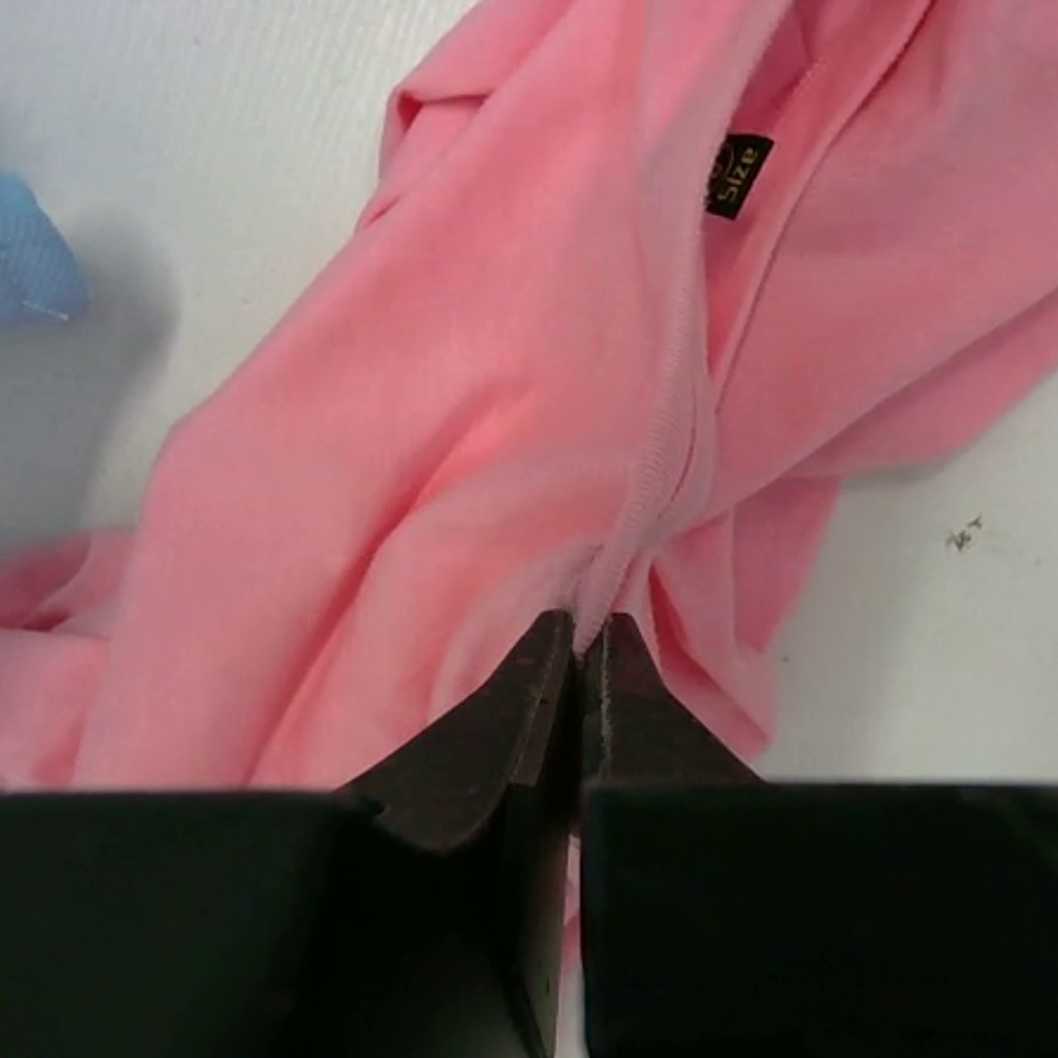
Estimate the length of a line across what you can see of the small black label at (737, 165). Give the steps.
Actual span ≈ 1.8 cm
Endpoints: (713, 215), (752, 136)
Apparent span = √((752 - 713)² + (215 - 136)²) = 88 px
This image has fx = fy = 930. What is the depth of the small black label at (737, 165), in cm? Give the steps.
Distance = focal length · actual span / apparent span = 930 · 1.8 / 88 = 19.0 cm
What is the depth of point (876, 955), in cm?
3.0
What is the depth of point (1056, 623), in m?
0.226
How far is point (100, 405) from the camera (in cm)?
24.6
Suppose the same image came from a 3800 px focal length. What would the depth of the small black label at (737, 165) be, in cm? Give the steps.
Distance = focal length · actual span / apparent span = 3800 · 1.8 / 88 = 77.7 cm
